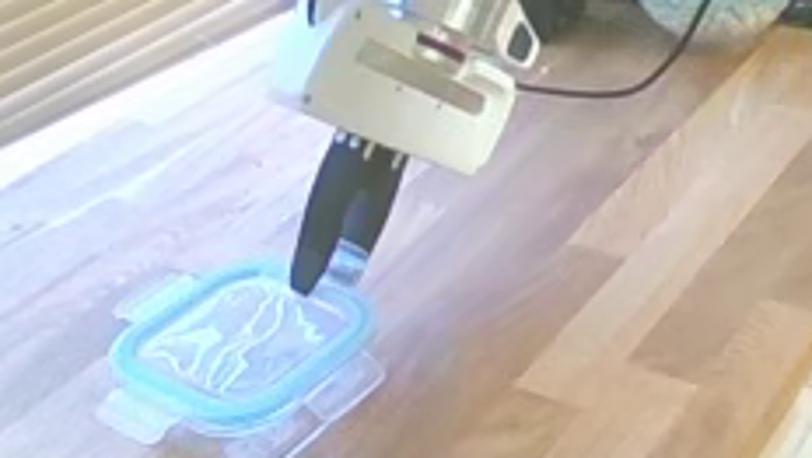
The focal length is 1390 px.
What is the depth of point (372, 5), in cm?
78.6
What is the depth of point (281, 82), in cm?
76.7
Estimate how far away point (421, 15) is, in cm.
81.3
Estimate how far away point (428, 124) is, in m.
0.858
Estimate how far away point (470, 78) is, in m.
0.884
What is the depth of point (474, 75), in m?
0.879
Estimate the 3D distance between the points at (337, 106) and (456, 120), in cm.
11.3
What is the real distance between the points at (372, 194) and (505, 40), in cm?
12.6
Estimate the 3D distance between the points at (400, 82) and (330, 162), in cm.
6.4
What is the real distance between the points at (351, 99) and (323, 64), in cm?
3.6
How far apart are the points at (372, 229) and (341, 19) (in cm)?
15.3
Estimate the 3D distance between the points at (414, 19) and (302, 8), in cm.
7.5
